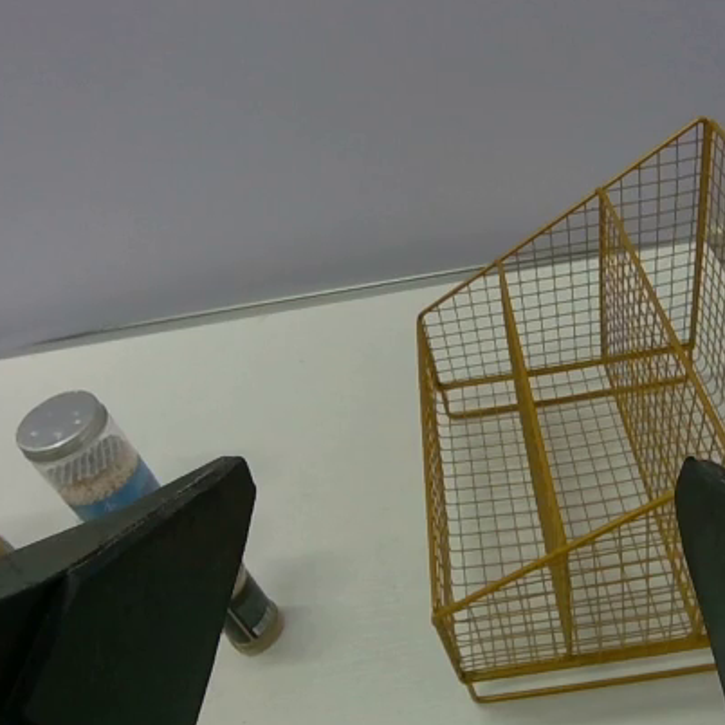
### How far must the end effector move forward until its tips are level with the dark jar at [253, 615] in centimeters?
10.5

### how far left-right is the dark jar at [253, 615] relative to the hand
[centimeters] Count right as positive.
-13.9

